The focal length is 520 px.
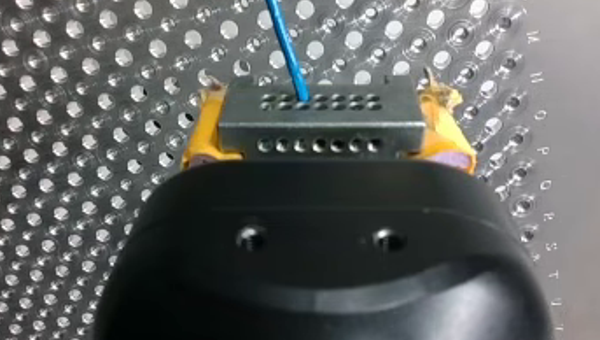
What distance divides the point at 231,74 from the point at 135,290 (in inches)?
8.44

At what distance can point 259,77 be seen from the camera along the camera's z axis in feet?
0.920

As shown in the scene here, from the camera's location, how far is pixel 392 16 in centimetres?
25.9

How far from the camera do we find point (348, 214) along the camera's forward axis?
8.5 cm

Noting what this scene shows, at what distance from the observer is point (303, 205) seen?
87mm

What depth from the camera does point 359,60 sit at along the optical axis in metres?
0.270

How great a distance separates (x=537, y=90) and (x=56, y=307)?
13.21 inches

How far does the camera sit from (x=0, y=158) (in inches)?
12.57

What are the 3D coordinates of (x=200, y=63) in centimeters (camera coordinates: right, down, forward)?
(-5.3, -5.6, 28.0)

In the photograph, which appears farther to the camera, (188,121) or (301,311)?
(188,121)

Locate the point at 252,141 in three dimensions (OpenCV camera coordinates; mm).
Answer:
(-11, -6, 117)

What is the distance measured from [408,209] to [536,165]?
0.743ft

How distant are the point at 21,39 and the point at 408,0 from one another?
0.205 meters

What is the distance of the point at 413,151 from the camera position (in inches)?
4.69

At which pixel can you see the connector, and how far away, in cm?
(322, 120), 11.6 cm

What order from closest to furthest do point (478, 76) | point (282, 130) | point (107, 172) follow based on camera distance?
point (282, 130) < point (478, 76) < point (107, 172)

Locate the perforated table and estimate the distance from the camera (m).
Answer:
(37, 93), 0.299 m

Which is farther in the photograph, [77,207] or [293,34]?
[77,207]

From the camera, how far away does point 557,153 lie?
0.915ft
